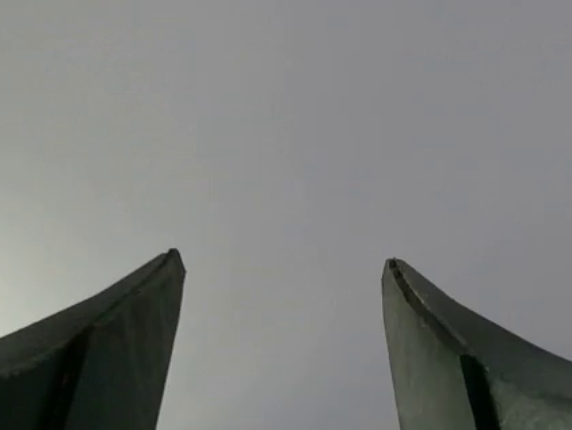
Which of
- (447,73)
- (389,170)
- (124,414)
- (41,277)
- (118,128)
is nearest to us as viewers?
(124,414)

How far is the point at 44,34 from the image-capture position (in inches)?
21.77

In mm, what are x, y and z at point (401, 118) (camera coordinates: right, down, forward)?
(113, -94, 513)

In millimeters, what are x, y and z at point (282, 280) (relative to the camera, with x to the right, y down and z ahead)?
(-3, 71, 585)

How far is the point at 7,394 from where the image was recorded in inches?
2.59

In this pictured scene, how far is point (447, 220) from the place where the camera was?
0.537 metres

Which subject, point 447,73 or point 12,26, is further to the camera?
point 12,26

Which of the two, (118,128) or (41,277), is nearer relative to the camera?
(118,128)

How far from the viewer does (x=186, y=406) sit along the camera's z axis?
66.1cm

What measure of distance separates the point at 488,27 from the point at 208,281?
38.9 cm

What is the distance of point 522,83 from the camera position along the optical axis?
19.20 inches

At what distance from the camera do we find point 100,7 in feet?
1.748

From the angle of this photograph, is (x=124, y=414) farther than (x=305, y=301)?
No

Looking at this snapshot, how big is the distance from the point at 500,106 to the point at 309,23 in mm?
199

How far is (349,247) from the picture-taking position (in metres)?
0.562

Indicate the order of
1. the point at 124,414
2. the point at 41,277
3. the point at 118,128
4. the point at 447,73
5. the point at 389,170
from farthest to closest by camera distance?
the point at 41,277
the point at 118,128
the point at 389,170
the point at 447,73
the point at 124,414

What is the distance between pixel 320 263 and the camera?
57.3 cm

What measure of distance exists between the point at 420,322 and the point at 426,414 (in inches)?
0.69

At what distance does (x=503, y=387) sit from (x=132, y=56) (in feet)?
1.777

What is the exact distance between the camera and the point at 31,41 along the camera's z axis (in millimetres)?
557

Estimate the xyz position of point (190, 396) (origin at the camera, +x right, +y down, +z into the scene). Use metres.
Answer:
(-0.116, 0.222, 0.655)

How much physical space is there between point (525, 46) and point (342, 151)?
19.6 centimetres

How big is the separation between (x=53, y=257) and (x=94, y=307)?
1.891ft
